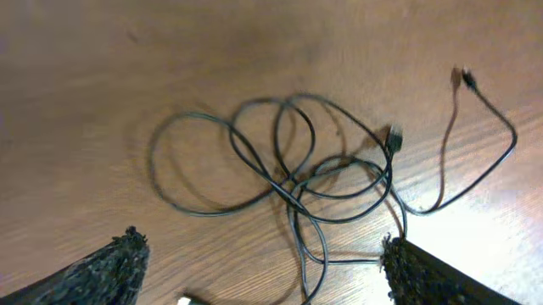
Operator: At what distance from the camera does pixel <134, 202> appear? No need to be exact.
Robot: 22 cm
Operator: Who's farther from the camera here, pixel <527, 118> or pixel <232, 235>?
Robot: Pixel <527, 118>
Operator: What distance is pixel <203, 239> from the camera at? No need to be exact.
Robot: 23 cm
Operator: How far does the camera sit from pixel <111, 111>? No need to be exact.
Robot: 22 cm
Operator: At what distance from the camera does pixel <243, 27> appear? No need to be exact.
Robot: 26 cm
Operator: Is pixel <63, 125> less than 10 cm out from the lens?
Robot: No
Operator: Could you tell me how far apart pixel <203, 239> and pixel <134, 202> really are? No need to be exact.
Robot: 6 cm
